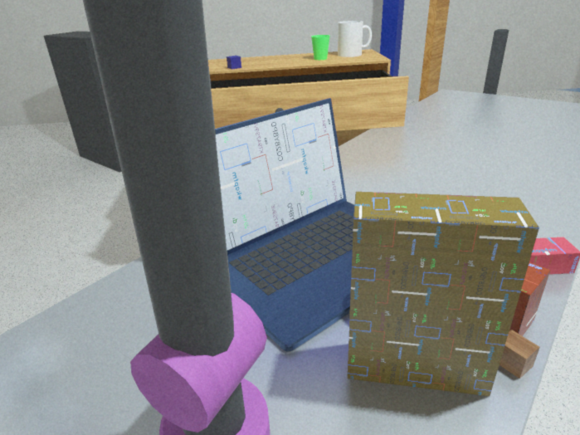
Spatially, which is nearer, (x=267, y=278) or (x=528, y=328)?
(x=528, y=328)

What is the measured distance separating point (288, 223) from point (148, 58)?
0.585 metres

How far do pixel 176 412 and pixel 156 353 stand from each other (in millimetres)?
64

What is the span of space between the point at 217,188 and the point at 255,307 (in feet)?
1.142

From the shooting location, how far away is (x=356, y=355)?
0.484 m

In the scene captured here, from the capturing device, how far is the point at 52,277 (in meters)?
1.791

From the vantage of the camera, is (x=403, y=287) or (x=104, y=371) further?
(x=104, y=371)

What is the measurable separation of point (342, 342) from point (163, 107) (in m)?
0.420

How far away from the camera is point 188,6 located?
0.724 feet

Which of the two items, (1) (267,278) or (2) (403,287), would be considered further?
(1) (267,278)

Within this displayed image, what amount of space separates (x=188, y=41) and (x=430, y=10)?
6.444 ft

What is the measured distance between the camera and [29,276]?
1802 mm

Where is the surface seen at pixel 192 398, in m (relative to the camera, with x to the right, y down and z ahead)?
(-0.078, 0.145, 0.332)

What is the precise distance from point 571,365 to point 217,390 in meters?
1.376

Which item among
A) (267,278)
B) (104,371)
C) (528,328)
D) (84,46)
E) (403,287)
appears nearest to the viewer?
(403,287)

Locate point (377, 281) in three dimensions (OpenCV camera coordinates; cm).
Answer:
(8.8, 6.5, 42.7)

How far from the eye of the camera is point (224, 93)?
122.5 centimetres

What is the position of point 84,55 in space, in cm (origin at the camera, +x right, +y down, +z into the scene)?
(-123.5, -97.3, 243.6)

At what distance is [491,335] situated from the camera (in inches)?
17.19

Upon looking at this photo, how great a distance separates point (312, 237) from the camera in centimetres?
75.6

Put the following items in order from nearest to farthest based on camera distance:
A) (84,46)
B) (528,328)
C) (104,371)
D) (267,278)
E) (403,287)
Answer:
(403,287) < (104,371) < (528,328) < (267,278) < (84,46)

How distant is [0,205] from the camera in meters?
2.424

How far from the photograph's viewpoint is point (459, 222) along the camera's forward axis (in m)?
0.379
